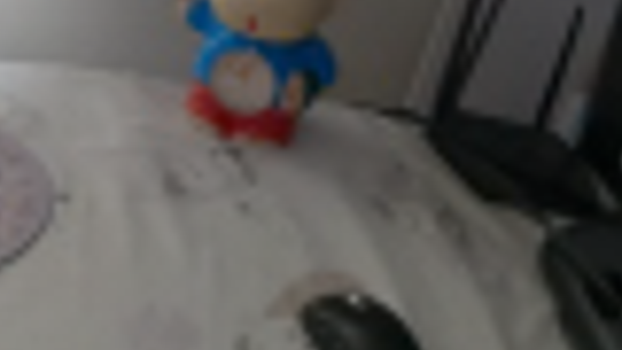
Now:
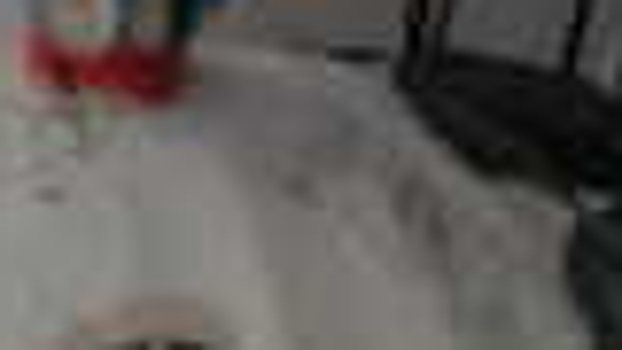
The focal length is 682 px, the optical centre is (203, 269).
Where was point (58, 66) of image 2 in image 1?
[218, 115]
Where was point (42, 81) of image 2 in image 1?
[206, 125]
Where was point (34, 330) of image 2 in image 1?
[267, 288]
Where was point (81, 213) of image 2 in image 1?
[266, 221]
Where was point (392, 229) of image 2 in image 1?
[438, 236]
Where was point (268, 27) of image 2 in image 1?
hidden
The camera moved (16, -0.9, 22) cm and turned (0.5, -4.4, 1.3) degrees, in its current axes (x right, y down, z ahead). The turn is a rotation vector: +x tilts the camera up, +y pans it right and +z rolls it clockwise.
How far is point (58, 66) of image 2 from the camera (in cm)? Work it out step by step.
Match in image 1: (218, 115)
Lens distortion: too large to triangulate
Depth by eye ~ 43.3 cm
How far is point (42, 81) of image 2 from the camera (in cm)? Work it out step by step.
Match in image 1: (206, 125)
Lens distortion: too large to triangulate
Depth by eye ~ 44.2 cm
